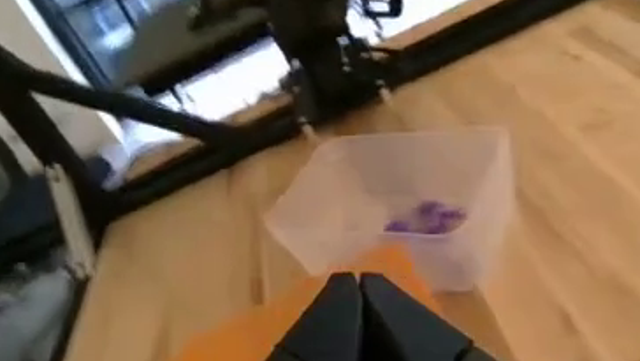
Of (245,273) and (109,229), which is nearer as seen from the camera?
(245,273)

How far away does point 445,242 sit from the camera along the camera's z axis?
0.38 m

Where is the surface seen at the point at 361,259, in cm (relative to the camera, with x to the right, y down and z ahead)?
(2.8, 5.5, 39.5)

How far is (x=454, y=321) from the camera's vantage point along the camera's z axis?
1.331 feet

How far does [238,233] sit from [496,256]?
288 millimetres

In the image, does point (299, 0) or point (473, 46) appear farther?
point (473, 46)

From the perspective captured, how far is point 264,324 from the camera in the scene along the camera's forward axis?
39.0 centimetres

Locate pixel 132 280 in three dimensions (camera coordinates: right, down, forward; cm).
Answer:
(-21.1, 11.3, 63.4)

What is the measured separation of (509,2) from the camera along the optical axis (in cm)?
76.1

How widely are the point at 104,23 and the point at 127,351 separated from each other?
10.986 feet

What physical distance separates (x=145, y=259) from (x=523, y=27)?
1.773 ft

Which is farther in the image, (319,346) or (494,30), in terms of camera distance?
(494,30)

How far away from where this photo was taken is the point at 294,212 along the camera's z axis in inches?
20.55

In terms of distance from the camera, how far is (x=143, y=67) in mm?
1125

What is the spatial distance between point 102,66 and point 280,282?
3.47m

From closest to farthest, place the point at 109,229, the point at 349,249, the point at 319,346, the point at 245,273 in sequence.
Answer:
1. the point at 319,346
2. the point at 349,249
3. the point at 245,273
4. the point at 109,229

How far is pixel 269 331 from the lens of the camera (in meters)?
0.39

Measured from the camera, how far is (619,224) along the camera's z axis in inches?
16.27

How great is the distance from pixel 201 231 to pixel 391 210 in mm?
239

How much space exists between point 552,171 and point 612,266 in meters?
0.12

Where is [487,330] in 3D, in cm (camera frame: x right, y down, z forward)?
(11.4, 10.2, 38.8)

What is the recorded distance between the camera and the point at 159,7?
148.4 cm

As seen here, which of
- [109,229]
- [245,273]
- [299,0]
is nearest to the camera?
[299,0]
